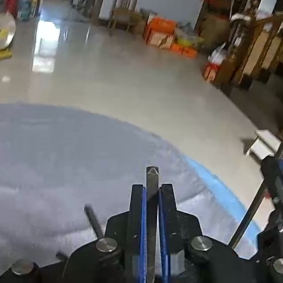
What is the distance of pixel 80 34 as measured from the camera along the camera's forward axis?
3.473m

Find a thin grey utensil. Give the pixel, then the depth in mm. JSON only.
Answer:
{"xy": [151, 175], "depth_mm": 130}

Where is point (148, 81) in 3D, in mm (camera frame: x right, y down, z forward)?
(74, -624, 2727)

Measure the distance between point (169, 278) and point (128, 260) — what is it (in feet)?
0.046

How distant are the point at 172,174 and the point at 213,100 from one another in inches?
93.00

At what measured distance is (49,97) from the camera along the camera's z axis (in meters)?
1.927

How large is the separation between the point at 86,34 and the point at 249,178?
296.0 centimetres

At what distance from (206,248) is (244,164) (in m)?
1.981

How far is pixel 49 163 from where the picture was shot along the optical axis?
1.741ft

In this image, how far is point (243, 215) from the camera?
21.50 inches

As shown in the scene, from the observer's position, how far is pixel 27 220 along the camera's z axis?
0.408 metres

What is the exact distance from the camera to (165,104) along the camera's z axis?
2.372 m

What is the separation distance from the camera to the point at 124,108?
209.3 centimetres

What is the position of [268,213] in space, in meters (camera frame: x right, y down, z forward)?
(0.783, 0.460, 1.496)

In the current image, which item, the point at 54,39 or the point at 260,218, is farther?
the point at 54,39

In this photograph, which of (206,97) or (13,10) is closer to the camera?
(206,97)

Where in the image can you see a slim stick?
[252,211]

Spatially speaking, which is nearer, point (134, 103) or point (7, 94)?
point (7, 94)

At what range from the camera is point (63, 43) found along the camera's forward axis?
9.921 ft
